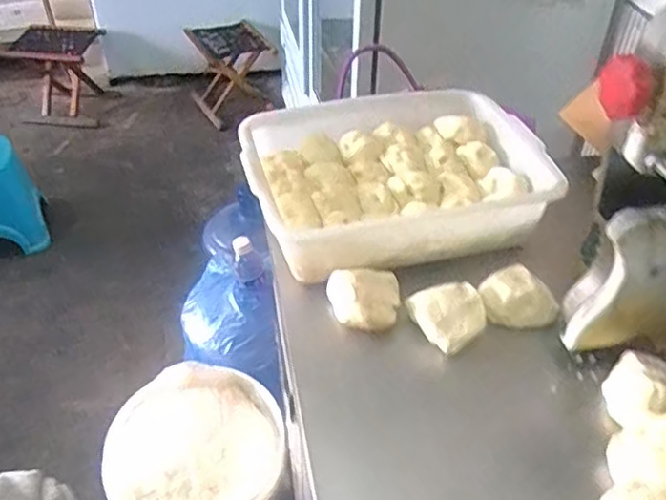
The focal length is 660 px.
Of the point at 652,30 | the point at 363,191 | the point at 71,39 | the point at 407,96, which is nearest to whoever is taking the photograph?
the point at 652,30

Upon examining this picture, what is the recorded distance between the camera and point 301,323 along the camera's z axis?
77.5 centimetres

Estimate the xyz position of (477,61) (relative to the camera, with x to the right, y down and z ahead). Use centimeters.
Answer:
(32.2, -42.0, 145.9)

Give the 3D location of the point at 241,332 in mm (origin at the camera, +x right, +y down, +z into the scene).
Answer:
(-173, 157, 1243)

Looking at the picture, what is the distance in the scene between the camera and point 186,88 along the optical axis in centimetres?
274.1

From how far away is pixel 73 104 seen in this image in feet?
8.711

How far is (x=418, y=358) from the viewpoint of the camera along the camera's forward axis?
2.405 ft

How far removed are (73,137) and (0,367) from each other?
1.218 metres

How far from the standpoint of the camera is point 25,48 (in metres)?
2.585

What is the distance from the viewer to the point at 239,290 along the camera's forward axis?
1.267 m

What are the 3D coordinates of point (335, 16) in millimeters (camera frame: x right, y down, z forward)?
(7, -715, 2009)

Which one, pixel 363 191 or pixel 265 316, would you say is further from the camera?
pixel 265 316

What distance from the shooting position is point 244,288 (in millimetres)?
1263

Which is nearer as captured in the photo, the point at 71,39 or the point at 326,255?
the point at 326,255

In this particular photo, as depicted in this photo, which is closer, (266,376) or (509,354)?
(509,354)

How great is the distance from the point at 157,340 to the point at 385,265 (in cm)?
113.4

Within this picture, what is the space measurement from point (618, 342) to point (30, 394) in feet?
4.958

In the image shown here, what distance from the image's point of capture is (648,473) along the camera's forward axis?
54.3cm

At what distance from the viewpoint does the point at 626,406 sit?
607mm

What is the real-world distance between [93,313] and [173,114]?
1322mm

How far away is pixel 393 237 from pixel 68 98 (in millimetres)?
2375

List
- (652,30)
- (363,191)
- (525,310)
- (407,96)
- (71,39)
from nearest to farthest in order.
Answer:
(652,30) < (525,310) < (363,191) < (407,96) < (71,39)

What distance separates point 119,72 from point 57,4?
33.6 cm
